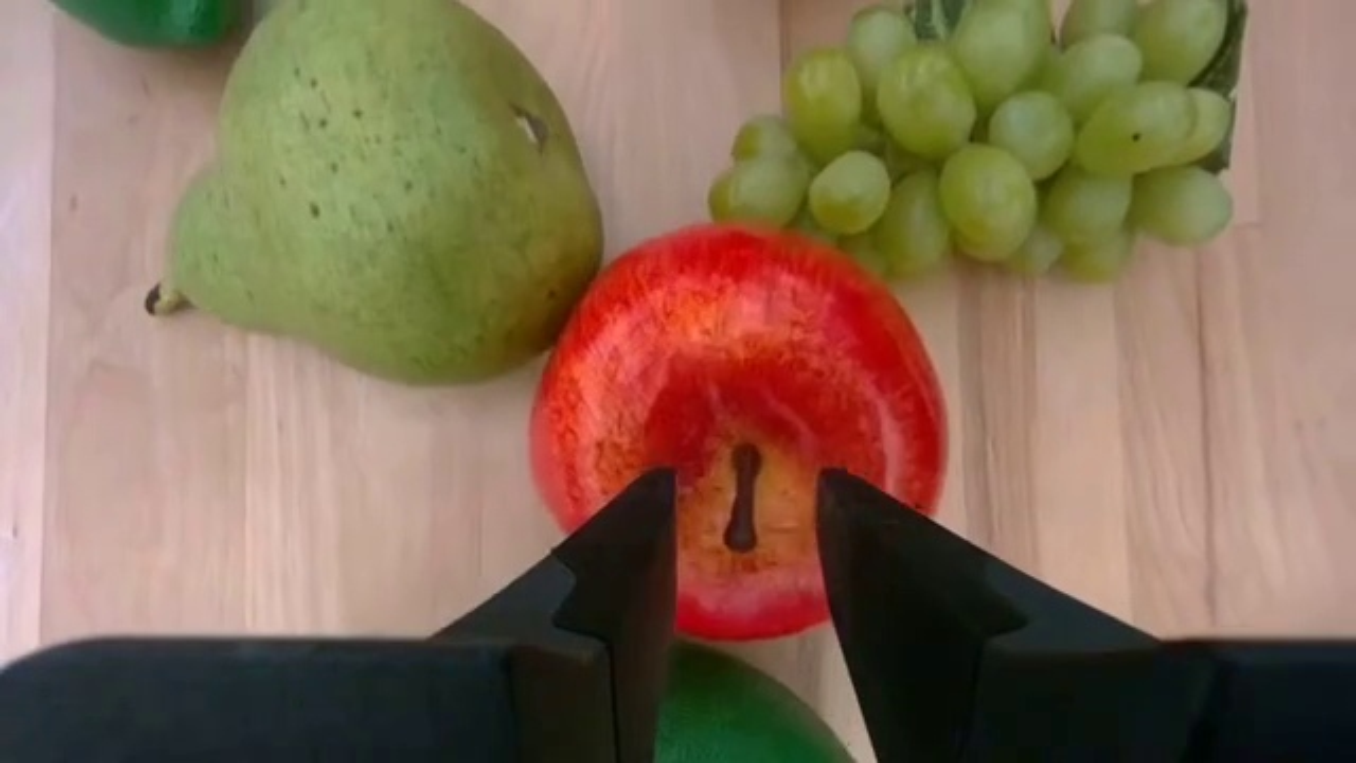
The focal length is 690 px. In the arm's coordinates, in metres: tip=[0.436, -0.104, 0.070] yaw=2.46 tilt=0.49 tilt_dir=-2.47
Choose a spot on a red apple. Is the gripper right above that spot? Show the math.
Red apple: pixel (738, 424)
Where the gripper would land: (744, 506)
Error right in the picture ≈ -0.001 m
Error up in the picture ≈ 0.013 m
Picture right, in the arm's axes = (cos(yaw), sin(yaw)) = (cos(2.46), sin(2.46)) = (-0.777, 0.630)
Picture up, in the arm's axes = (-sin(yaw), cos(yaw)) = (-0.630, -0.777)
Move = error right · picture right + error up · picture up = -0.001 · (-0.777, 0.630) + 0.013 · (-0.630, -0.777) = (-0.007, -0.011) m
Target = tip + move = (0.436, -0.104) + (-0.007, -0.011) = (0.429, -0.115) m
Distance to move = √((-0.007)² + (-0.011)²) = 0.013 m
Lined up (within 0.02 m)? 0.013 < 0.02, so yes
